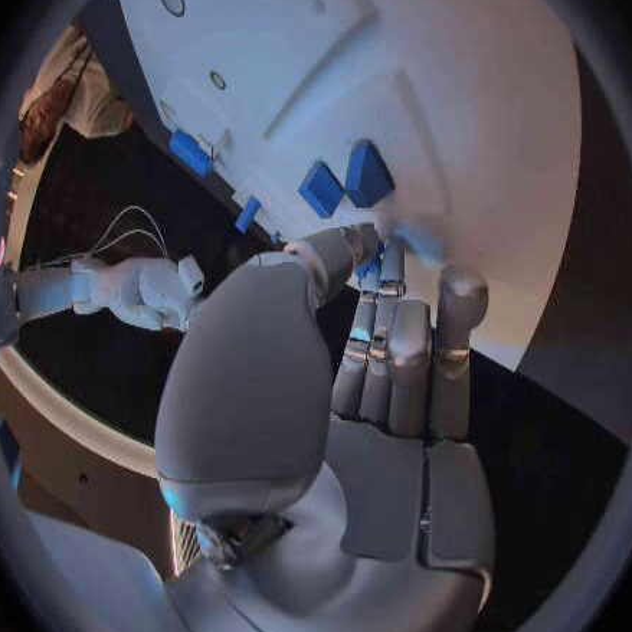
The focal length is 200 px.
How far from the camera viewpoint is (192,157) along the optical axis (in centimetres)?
17.9

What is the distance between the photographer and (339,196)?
10.3 cm

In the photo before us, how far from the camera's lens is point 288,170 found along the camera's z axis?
0.132 m

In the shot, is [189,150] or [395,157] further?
[189,150]

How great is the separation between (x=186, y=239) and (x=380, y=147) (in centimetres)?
68.3

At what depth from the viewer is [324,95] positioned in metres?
0.061

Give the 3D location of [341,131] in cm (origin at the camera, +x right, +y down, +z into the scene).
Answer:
(1.2, -6.8, 7.3)

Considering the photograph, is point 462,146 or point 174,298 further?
point 174,298

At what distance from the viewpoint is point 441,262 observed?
0.105 meters

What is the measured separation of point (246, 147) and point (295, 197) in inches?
2.31

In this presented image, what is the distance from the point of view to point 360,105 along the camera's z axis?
0.057 meters

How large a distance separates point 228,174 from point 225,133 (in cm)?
12.5

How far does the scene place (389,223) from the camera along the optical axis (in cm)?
11.0

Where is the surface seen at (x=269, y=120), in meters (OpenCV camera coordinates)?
(-0.027, -0.089, 0.086)

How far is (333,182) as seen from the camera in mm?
99

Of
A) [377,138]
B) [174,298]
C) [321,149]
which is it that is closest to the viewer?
[377,138]

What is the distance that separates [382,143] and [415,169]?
16 millimetres

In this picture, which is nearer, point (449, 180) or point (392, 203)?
point (449, 180)

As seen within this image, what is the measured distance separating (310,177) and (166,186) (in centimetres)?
66.6

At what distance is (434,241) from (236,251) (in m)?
0.691

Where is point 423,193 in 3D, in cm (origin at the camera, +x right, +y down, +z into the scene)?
(4.8, -4.3, 7.1)

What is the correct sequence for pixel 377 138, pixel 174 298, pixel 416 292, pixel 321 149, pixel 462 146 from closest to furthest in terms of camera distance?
pixel 462 146, pixel 377 138, pixel 321 149, pixel 416 292, pixel 174 298

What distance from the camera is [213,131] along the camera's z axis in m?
0.126
